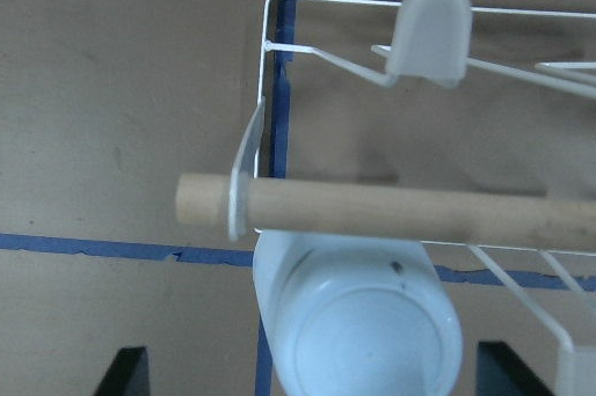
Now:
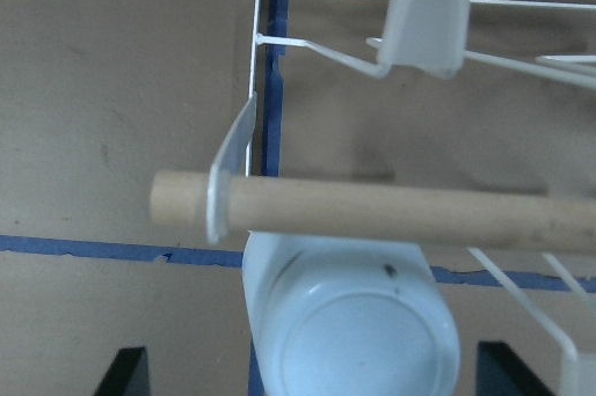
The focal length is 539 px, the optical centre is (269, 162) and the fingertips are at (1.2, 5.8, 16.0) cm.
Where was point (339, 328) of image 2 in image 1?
[348, 320]
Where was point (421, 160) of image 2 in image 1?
[424, 163]
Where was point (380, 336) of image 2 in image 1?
[388, 328]
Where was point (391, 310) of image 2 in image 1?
[398, 305]
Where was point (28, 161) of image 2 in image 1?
[43, 163]
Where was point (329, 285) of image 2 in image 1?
[340, 281]
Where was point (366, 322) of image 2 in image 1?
[375, 315]
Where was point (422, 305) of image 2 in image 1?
[427, 299]
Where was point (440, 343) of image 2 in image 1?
[443, 335]
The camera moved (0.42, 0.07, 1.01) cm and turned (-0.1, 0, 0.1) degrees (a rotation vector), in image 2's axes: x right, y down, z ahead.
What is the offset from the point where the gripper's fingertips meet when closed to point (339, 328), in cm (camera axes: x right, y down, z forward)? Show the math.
Match in image 1: (348, 320)
Lens distortion: small
With the camera's turn undone = (348, 320) rotated by (0.1, 0, -0.1) degrees = (348, 319)
Parallax in x = 348 - 339 = 9 px, too small to triangulate
Estimated depth: about 14.9 cm
Right of the camera = (x - centre x) * depth / focal length = (339 - 269) * 14.9 / 539 = 1.9 cm
Down from the camera = (y - centre y) * depth / focal length = (328 - 162) * 14.9 / 539 = 4.6 cm
Offset = (right, down, depth) - fingertips = (1.9, 4.6, 14.9) - (1.2, 5.8, 16.0) = (0.7, -1.2, -1.1) cm
If I closed now, would that point be between the fingertips? maybe
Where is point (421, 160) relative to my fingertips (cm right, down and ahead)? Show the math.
Match in image 1: (424, 163)
Lens distortion: small
With the camera's turn undone = (424, 163) rotated by (0.1, 0, -0.1) degrees = (424, 162)
Parallax in x = 424 - 421 = 3 px, too small to triangulate
Estimated depth: about 29.6 cm
Right of the camera = (x - centre x) * depth / focal length = (421 - 269) * 29.6 / 539 = 8.3 cm
Down from the camera = (y - centre y) * depth / focal length = (160 - 162) * 29.6 / 539 = -0.1 cm
Offset = (right, down, depth) - fingertips = (8.3, -0.1, 29.6) - (1.2, 5.8, 16.0) = (7.1, -5.9, 13.6) cm
If I closed now, would that point be between the fingertips? no
